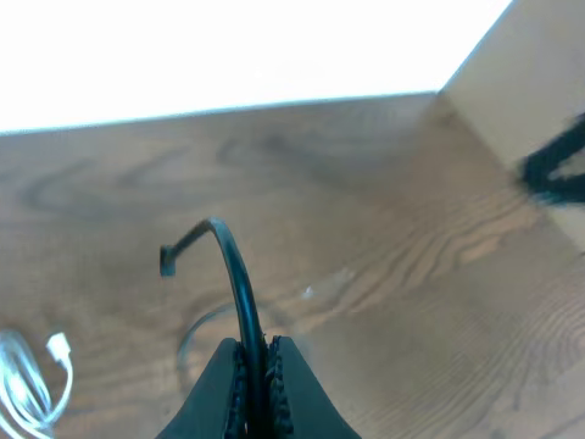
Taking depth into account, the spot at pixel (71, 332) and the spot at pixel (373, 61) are 24.1 inches apart.
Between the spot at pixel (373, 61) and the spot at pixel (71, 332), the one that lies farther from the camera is the spot at pixel (373, 61).
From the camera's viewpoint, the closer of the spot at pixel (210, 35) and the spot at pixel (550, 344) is the spot at pixel (210, 35).
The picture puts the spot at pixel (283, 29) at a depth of 21.0 inches.
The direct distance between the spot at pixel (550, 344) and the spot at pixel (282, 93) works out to 21.1 inches.
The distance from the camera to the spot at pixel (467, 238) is 25.4 inches.
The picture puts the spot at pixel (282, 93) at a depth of 25.1 inches.
